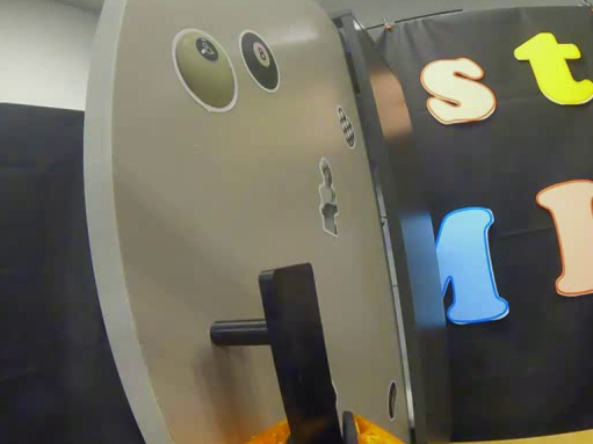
How far off is point (484,84) from whoever took this picture? The distance from the camera to point (484,84) is 0.818m.
Camera-to-point (542,41) range? The distance from the camera to point (542,41) is 0.748m.
From where the camera is, is point (272,249) the more distant one compared to point (123,350)? Yes or no? Yes.
Say how far point (123,350) is from point (484,84). The straight-line distance between point (123,350) and point (484,84) is 1.008m.
Tell me the distance from the camera to point (308,442). The estimated depth of point (308,442) from the camera is 0.099m.
What's the distance between point (518,150) and point (272,249)? The straight-line distance between point (518,150) and point (272,249) is 0.817m.
